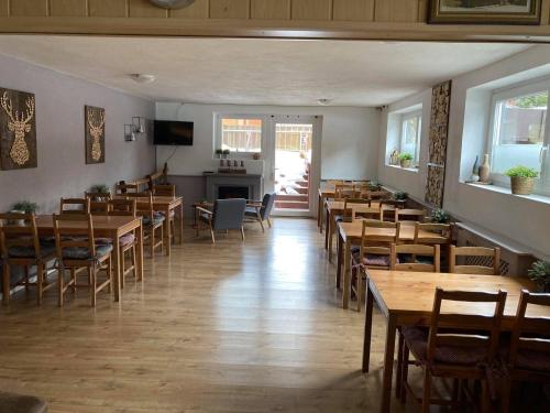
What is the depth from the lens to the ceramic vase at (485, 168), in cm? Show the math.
Edges: (486, 153), (483, 182)
True span across the view ≈ 30.0 cm
Span in the image = √((486 − 483)² + (182 − 153)²) = 29 px
Focal length ≈ 450 px
Distance from the camera = focal length × true span ÷ span in the image = 450 × 30.0 ÷ 29 = 465.5 cm
